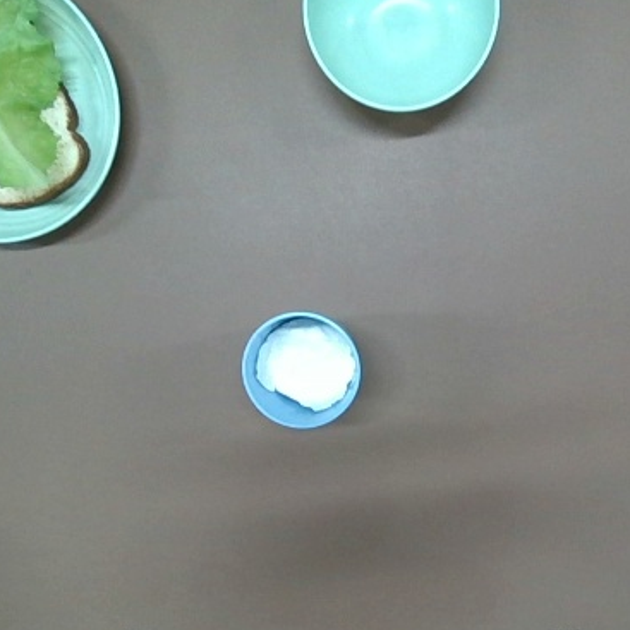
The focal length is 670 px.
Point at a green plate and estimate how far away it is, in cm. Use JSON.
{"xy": [102, 79], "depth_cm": 48.4}
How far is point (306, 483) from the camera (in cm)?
55.9
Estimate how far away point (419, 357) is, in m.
0.54
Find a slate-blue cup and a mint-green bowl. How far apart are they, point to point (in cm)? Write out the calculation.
Slate-blue cup: pixel (301, 369), depth ≈ 53.6 cm
Mint-green bowl: pixel (404, 38), depth ≈ 48.9 cm
Offset across the image ≈ 25.7 cm
Depth offset = 53.6 - 48.9 = 4.7 cm
Straight-line distance = √(offset across the image² + depth offset²) = √(25.7² + 4.7²) = 26.1 cm
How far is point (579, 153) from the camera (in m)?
0.51
